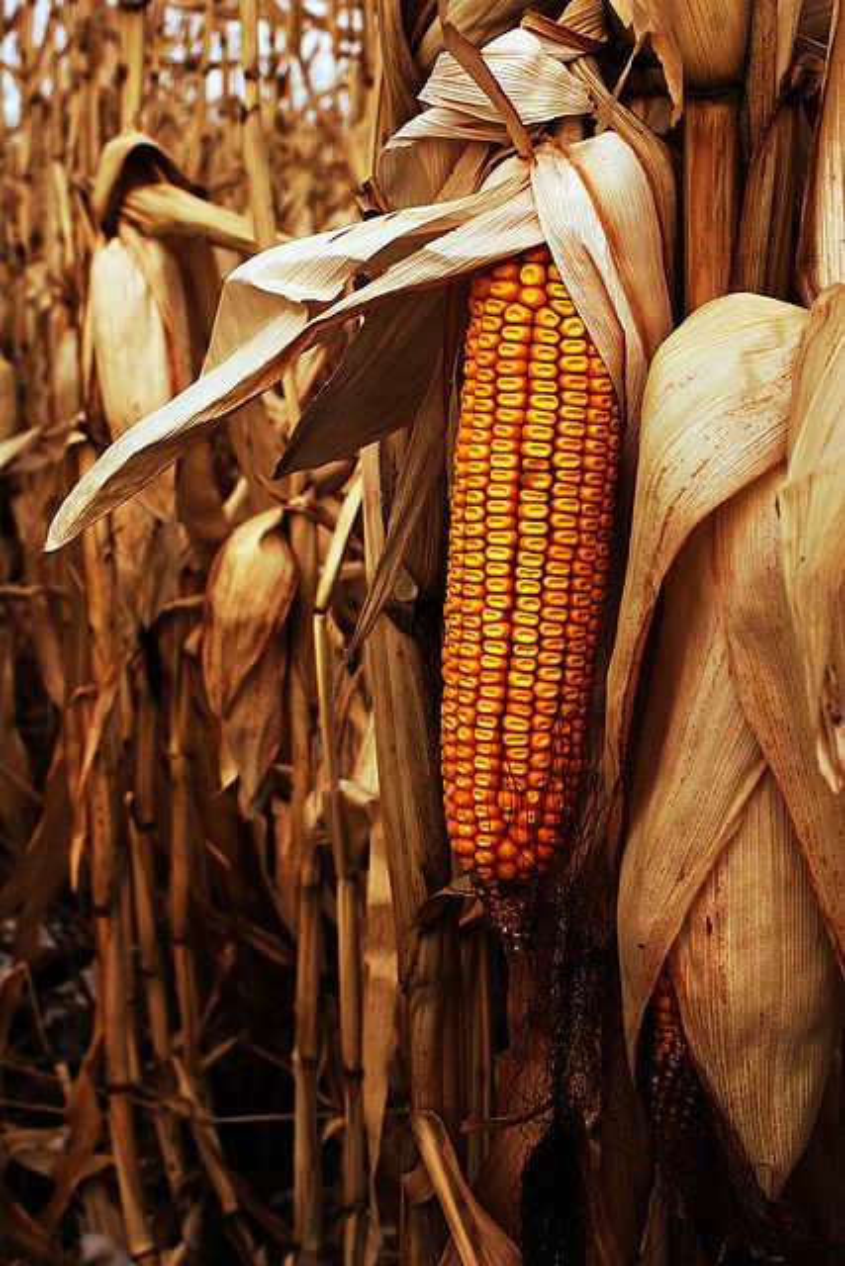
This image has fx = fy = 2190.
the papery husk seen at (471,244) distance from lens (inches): 24.5
